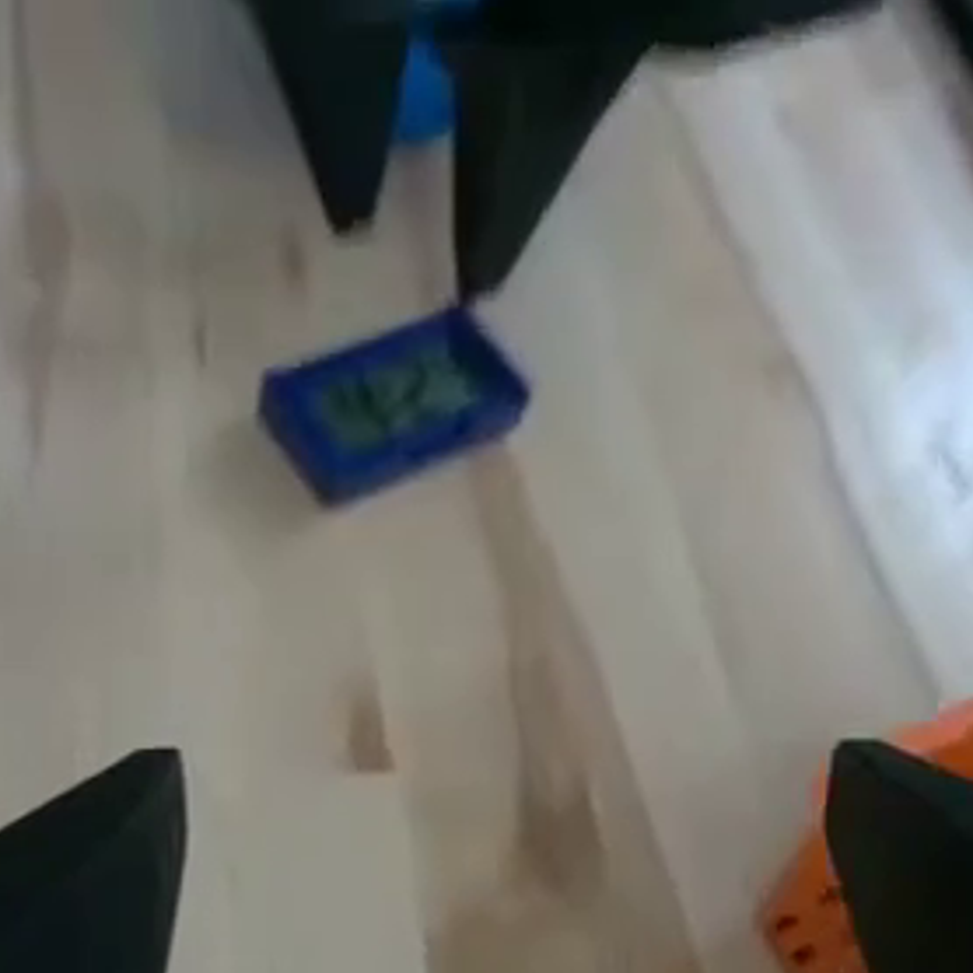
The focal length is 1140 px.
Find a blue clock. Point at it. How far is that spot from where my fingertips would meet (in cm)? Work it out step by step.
Where the fingertips would meet: at (544, 814), depth ≈ 10.9 cm
Blue clock: at (390, 407), depth ≈ 28.8 cm
Ahead = object depth − fingertip depth = 28.8 − 10.9 = 17.9 cm
Right of the fingertips ≈ -2.2 cm
Down from the fingertips ≈ -7.2 cm
Total distance = √(ahead² + right² + down²) = √(17.9² + (-2.2)² + (-7.2)²) = 19.4 cm
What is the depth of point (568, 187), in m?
0.363
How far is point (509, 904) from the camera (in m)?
0.248
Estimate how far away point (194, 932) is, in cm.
23.2
